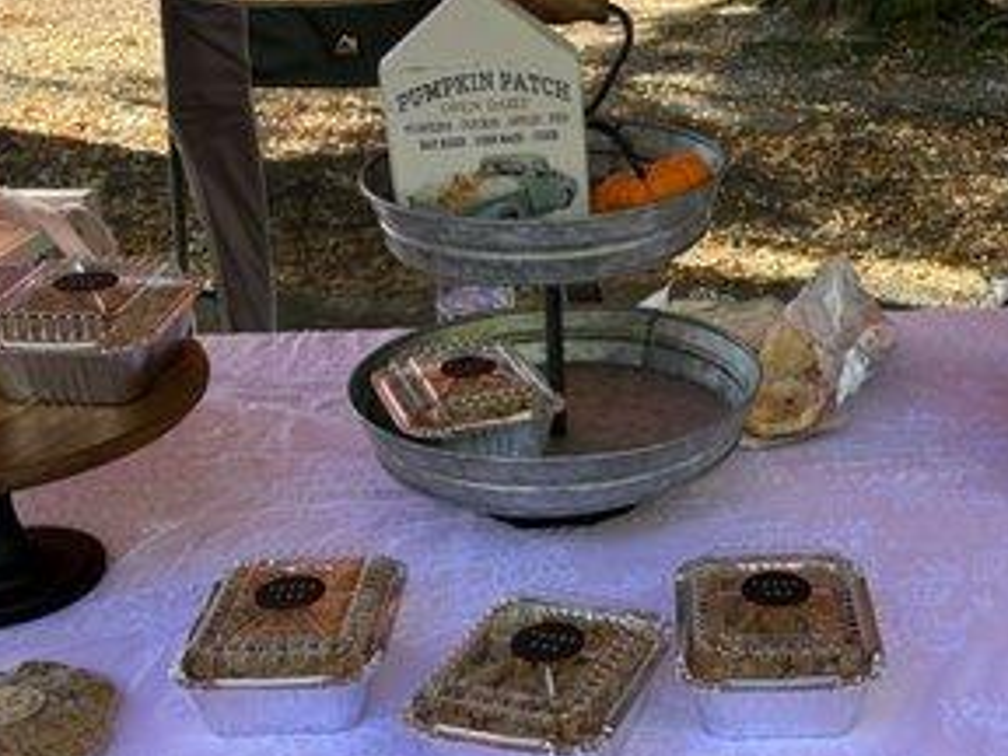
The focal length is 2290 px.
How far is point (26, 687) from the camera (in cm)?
143.2
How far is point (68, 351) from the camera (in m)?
1.520
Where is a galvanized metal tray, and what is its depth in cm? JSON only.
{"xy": [610, 414], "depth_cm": 167.9}
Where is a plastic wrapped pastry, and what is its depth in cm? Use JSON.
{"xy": [8, 736], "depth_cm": 139.7}
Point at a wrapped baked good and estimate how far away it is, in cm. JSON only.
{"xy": [537, 698], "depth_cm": 137.9}
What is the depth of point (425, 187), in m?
1.565
